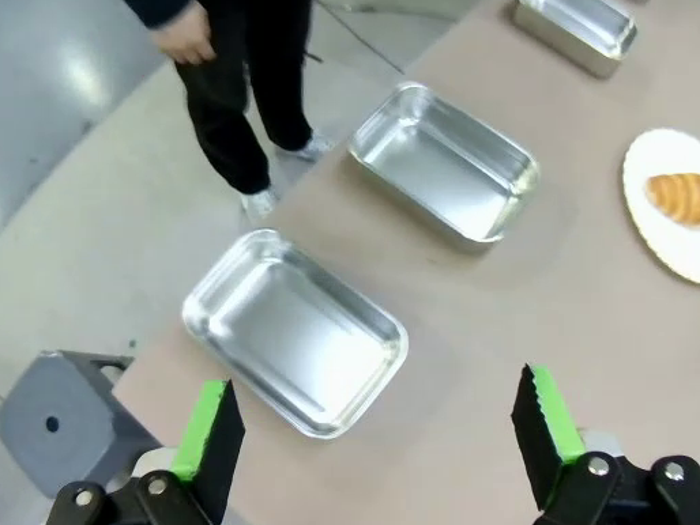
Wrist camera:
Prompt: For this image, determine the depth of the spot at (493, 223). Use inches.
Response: 20.7 in

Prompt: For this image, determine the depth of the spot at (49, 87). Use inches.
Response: 67.0 in

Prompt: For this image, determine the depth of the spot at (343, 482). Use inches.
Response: 17.2 in

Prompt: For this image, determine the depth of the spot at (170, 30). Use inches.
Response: 26.1 in

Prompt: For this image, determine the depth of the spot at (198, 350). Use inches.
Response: 18.6 in

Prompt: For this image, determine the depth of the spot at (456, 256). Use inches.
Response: 20.3 in

